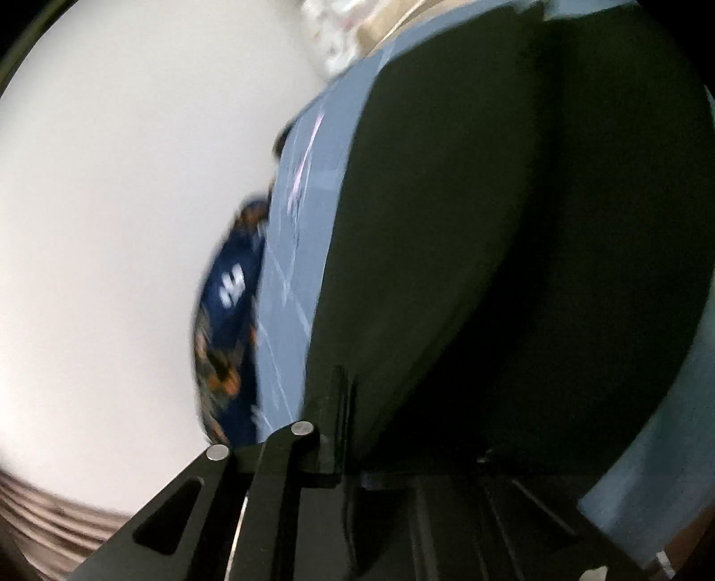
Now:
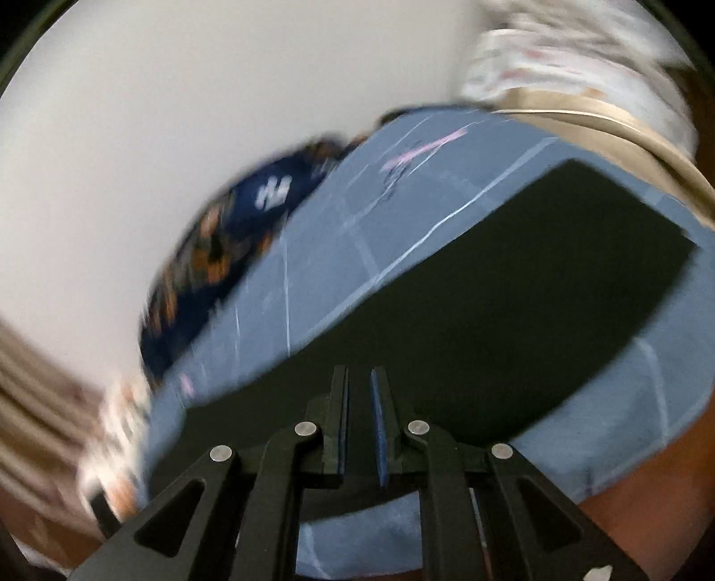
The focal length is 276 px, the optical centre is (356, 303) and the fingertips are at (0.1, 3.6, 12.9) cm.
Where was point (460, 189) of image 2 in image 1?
[335, 186]
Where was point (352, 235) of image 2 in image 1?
[292, 298]
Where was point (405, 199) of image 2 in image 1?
[305, 233]
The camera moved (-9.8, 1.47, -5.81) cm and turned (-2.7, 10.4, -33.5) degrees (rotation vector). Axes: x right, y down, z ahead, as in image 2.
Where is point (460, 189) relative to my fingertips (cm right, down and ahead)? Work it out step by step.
Match in image 1: (335, 186)
Lens distortion: too large to triangulate
Depth by eye ≈ 24.7 cm
Right of the camera ≈ 10.5 cm
Down from the camera ≈ -11.5 cm
Offset = (right, down, depth) - fingertips = (10.5, -11.5, 24.7) - (0.1, 3.6, 12.9) = (10.4, -15.1, 11.8) cm
Would the fingertips close on that exact spot? no
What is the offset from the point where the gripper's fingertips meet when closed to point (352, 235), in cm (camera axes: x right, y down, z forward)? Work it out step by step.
Match in image 1: (292, 298)
Lens distortion: small
Without the rotation = (292, 298) rotated by (2.7, -10.4, 33.5) degrees = (257, 233)
Parallax in x = 257 - 352 = -95 px
Pixels from centre = 257 - 356 = -99 px
Depth = (focal length * move right - pixels from centre * move ahead) / parallax = (276 * (-9.8) - (-99) * (-5.81)) / (-95) = (-2704.8 - 575.19) / (-95) = -3279.99 / (-95) = 34.5 cm
Right of the camera ≈ -0.5 cm
Down from the camera ≈ -8.7 cm
Offset = (right, down, depth) - fingertips = (-0.5, -8.7, 34.5) - (0.1, 3.6, 12.9) = (-0.6, -12.3, 21.6) cm
Would the fingertips close on that exact spot? no
